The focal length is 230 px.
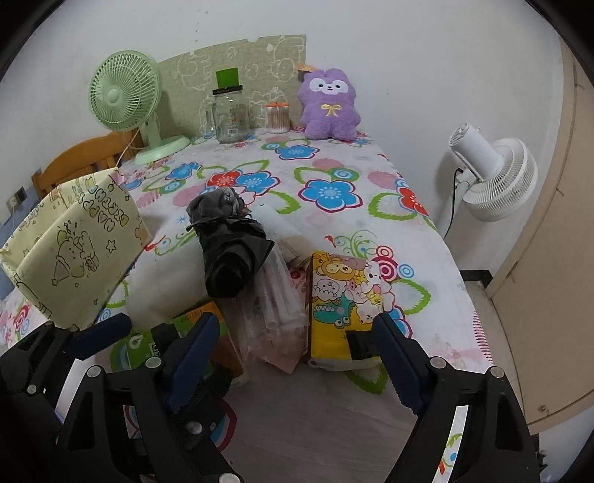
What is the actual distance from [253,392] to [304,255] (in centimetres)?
10.9

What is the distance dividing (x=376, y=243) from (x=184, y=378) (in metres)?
0.197

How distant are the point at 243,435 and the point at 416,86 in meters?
0.776

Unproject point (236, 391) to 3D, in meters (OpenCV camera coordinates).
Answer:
(-0.037, 0.086, 0.122)

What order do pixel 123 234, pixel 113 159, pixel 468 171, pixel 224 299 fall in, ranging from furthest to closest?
pixel 113 159 > pixel 468 171 > pixel 123 234 > pixel 224 299

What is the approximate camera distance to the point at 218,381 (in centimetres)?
9.8

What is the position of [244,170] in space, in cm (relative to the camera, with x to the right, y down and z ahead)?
(-8.4, -13.7, 35.1)

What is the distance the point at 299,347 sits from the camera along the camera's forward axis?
0.125 metres

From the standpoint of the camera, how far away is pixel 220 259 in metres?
0.132

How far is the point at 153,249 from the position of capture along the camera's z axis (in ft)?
0.730

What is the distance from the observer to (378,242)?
0.214 m

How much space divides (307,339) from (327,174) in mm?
269

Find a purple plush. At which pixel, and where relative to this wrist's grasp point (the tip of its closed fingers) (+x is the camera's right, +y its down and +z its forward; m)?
(329, 104), offset (0.074, -0.368, 0.295)

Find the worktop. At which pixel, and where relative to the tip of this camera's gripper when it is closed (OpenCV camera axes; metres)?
[315,416], offset (0.011, 0.059, -0.019)

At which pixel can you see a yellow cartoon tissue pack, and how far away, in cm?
[340,297], 13.4 cm

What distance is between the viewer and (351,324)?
0.404 feet

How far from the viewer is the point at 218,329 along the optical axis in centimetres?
10.1

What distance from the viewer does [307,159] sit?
375mm

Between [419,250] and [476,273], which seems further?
[476,273]

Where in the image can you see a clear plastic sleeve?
(273, 315)

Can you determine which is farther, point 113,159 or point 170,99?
point 113,159
